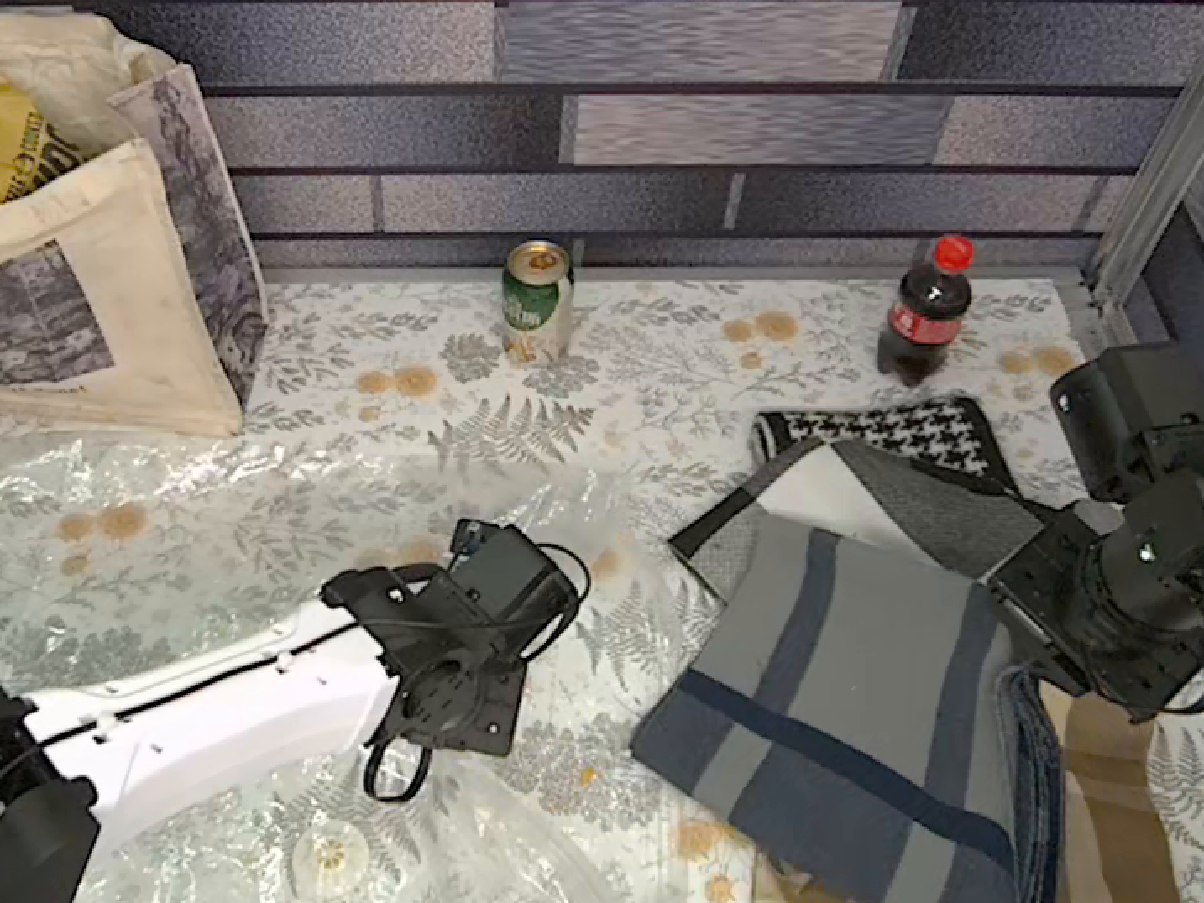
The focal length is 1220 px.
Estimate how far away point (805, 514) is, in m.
0.995
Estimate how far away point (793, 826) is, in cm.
86.3
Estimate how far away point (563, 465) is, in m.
1.089
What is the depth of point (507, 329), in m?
1.122
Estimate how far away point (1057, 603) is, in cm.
64.0
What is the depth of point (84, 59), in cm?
107.1
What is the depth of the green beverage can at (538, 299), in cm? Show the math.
Actual size ≈ 11.5 cm
Opposite edges: (534, 361), (542, 237)
Size in the image = √((542 - 534)² + (361 - 237)²) = 124 px
Distance = focal length × actual size / size in the image = 1220 × 11.5 / 124 = 113.1 cm
